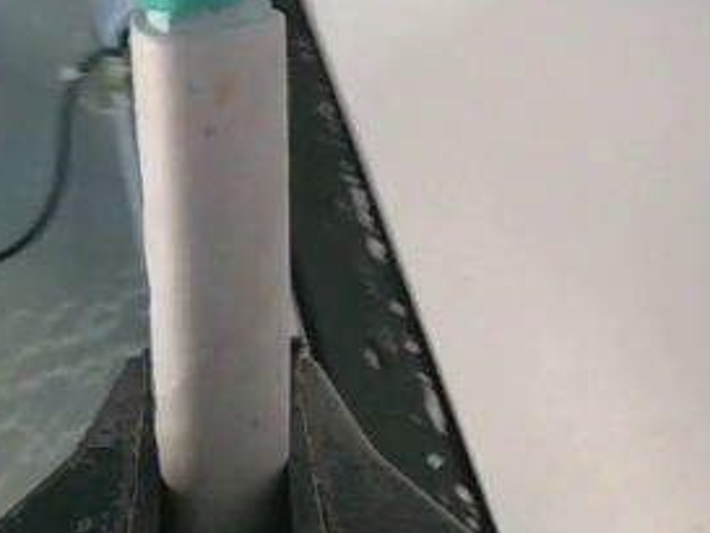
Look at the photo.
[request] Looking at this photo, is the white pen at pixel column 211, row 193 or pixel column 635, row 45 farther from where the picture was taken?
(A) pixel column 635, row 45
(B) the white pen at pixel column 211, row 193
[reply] (A) pixel column 635, row 45
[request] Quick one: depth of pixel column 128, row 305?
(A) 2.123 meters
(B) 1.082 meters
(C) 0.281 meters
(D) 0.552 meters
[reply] (D) 0.552 meters
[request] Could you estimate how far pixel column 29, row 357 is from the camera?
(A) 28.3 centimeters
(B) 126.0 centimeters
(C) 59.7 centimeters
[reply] (C) 59.7 centimeters
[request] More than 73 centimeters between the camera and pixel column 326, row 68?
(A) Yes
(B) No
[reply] (B) No
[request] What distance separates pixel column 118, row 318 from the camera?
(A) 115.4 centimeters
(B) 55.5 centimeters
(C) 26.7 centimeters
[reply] (B) 55.5 centimeters
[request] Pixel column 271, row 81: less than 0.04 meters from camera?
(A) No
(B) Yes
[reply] (A) No
